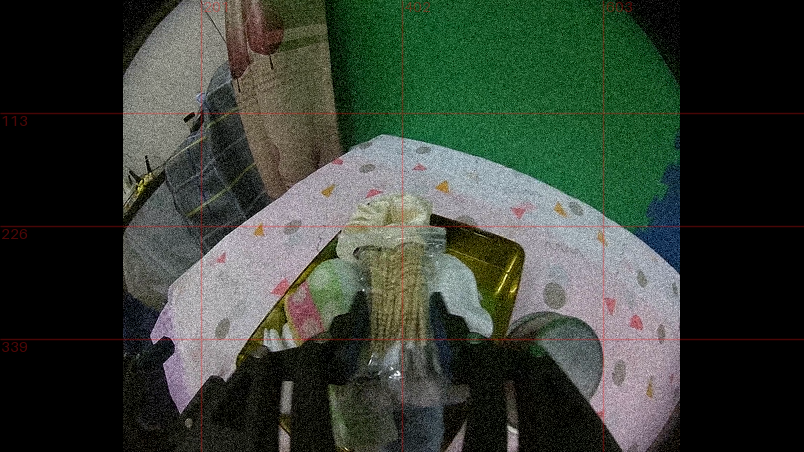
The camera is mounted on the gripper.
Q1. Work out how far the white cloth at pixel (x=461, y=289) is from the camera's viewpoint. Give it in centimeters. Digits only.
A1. 13.4

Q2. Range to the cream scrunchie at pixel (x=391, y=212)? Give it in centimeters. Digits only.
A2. 17.7

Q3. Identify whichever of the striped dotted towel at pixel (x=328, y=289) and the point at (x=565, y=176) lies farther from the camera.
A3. point at (x=565, y=176)

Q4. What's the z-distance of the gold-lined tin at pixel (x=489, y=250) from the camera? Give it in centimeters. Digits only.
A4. 20.2

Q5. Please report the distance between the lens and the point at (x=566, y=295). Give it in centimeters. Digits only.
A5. 17.8

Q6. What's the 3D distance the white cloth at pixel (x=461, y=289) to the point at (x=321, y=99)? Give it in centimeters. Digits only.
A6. 52.2

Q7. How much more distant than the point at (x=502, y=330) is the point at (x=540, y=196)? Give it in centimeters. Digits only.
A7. 15.1

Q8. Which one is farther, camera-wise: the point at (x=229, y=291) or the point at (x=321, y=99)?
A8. point at (x=321, y=99)

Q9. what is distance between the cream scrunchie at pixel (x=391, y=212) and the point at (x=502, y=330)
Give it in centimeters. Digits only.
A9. 12.8

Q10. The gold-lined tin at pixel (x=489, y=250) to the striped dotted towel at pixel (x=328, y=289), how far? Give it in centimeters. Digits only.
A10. 15.6

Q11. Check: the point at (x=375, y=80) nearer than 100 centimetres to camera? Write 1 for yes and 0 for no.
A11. 1

